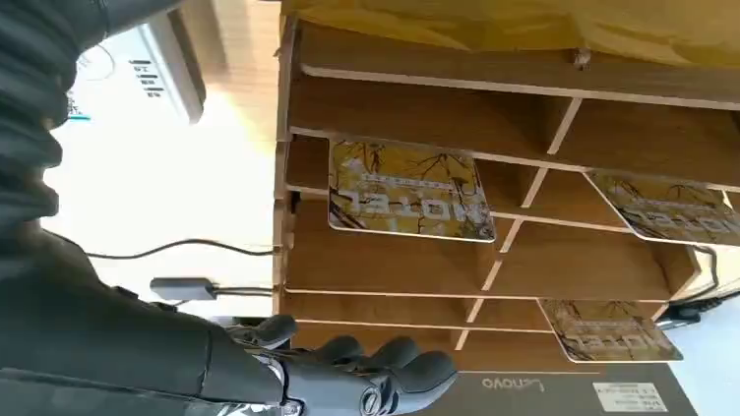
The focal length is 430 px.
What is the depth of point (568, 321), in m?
0.20
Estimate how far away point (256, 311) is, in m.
0.66
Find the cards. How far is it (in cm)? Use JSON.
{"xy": [410, 188], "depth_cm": 14.1}
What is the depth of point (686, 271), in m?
0.21
